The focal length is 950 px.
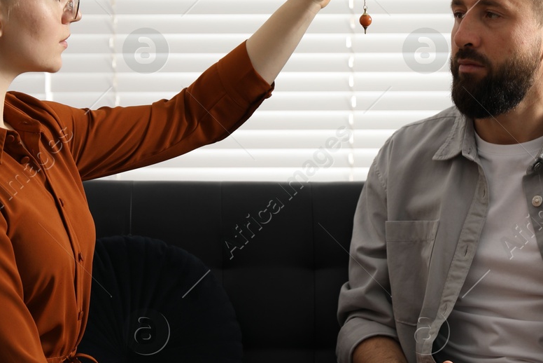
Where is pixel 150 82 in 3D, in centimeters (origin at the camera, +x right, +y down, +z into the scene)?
(-34, -28, 269)

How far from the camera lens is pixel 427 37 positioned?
8.66 ft

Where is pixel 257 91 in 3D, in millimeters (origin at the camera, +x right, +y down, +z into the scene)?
(-25, -161, 1702)

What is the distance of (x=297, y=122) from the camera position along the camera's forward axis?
2700 mm

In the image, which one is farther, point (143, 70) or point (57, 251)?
point (143, 70)

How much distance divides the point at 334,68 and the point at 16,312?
157 centimetres

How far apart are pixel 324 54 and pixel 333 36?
6 centimetres

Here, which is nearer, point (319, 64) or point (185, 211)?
point (185, 211)

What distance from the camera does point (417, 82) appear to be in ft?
8.78

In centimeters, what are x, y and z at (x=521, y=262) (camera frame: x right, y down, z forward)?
(46, 15, 175)

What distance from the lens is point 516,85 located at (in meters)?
1.80

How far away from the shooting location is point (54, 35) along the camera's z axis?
144cm

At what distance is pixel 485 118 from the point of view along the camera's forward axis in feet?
6.08

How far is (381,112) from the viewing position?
2689 millimetres

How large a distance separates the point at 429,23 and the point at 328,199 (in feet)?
2.84

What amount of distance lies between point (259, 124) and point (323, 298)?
33.9 inches

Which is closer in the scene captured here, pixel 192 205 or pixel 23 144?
pixel 23 144

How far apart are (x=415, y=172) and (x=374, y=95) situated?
0.83m

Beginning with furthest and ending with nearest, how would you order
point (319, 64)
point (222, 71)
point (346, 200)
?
point (319, 64), point (346, 200), point (222, 71)

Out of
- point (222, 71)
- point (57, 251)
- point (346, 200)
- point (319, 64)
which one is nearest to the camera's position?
point (57, 251)

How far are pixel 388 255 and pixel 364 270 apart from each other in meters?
0.06

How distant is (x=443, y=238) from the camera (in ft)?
5.89

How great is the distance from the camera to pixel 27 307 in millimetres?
1361
